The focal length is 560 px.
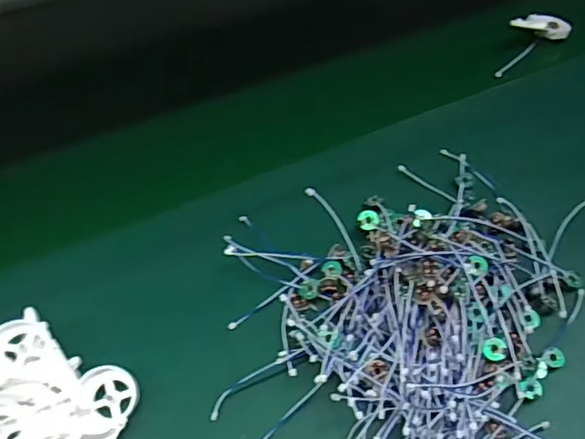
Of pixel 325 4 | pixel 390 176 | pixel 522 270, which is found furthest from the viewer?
pixel 325 4

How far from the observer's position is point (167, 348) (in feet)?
1.488

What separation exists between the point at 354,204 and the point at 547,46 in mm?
349

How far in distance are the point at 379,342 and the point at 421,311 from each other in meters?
0.044

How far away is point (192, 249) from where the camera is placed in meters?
0.535

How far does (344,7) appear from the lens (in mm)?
2060

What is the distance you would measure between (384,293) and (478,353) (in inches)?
3.36

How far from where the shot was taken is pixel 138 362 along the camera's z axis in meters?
0.446

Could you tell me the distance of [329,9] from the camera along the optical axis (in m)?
2.048

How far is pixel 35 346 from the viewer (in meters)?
0.448

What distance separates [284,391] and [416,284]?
13.2cm

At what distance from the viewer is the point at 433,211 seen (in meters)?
0.504

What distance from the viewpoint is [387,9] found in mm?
2019

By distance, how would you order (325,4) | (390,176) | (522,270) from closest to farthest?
1. (522,270)
2. (390,176)
3. (325,4)

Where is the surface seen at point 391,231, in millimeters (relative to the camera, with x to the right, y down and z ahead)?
(88, 11, 482)

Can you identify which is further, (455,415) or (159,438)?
(159,438)

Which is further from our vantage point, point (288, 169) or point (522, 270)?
point (288, 169)

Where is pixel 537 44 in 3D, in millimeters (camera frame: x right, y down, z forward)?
(300, -213, 672)

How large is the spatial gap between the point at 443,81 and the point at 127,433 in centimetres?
55.5

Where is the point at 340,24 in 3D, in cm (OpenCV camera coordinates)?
(18.4, -70.1, 208.0)

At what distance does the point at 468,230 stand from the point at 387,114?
0.297m

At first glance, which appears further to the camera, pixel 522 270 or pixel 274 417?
pixel 522 270

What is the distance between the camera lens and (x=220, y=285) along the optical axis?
0.495 metres
